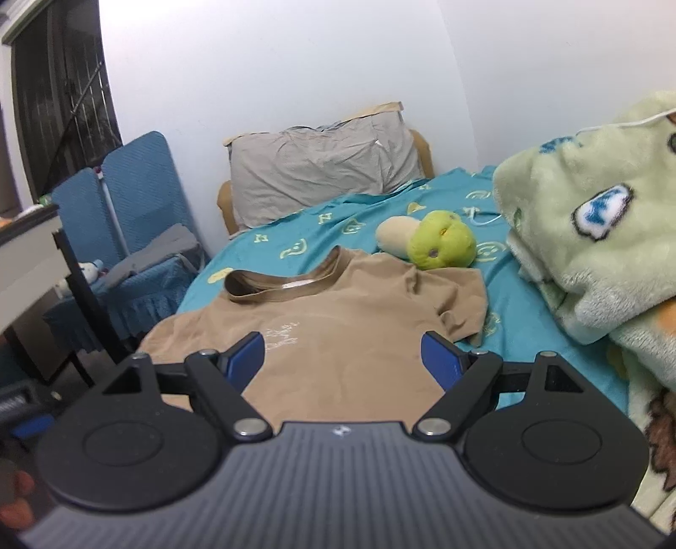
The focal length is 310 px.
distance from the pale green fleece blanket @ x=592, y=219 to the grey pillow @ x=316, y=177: 91.3 centimetres
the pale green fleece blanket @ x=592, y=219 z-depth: 22.5 centimetres
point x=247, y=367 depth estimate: 11.0 centimetres
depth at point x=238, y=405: 6.4 centimetres
